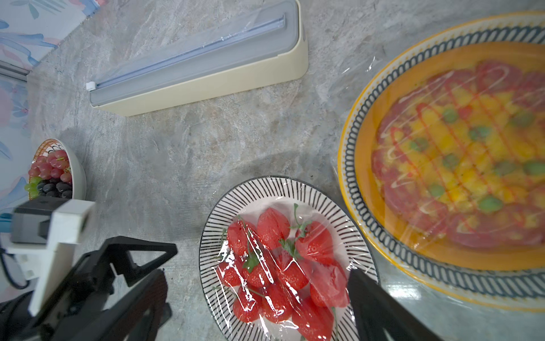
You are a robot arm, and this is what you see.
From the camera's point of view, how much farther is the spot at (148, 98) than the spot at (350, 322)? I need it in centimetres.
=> 7.8 centimetres
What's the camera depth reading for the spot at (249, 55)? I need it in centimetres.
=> 20.9 centimetres
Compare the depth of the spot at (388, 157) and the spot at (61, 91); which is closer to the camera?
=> the spot at (388, 157)
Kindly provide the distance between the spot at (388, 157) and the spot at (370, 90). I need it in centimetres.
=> 6.4 centimetres
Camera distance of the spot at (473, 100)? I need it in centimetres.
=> 16.4 centimetres
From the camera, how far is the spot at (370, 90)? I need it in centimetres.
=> 18.6 centimetres
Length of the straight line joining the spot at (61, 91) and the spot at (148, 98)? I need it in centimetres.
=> 39.7 centimetres
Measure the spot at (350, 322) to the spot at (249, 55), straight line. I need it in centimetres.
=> 29.9 centimetres
